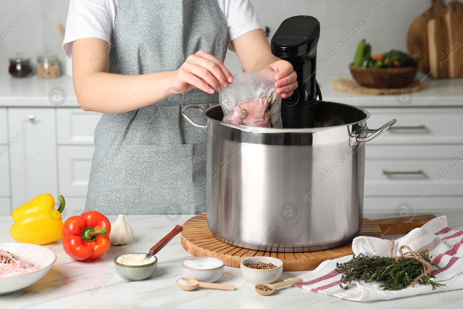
How far away from the viewer does the wicker basket at column 384, row 76 sit? Answer in a sentence.
That's 8.1 feet.

Give me the width of the vacuum sealed bag at column 252, row 100, please. Tell me briefly.
Approximately 0.4 feet.

Work out how long the wicker basket at column 384, row 76 is. Tell me briefly.
0.7 feet.

